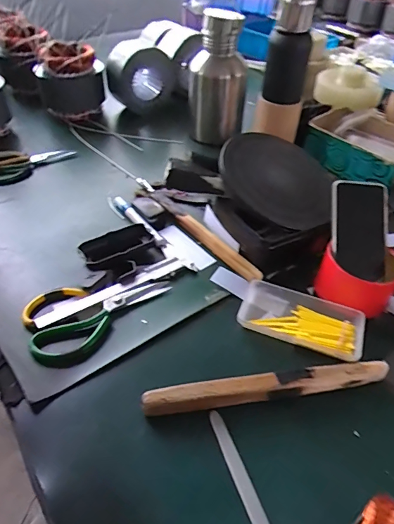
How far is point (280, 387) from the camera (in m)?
0.425
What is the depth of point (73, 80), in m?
0.863
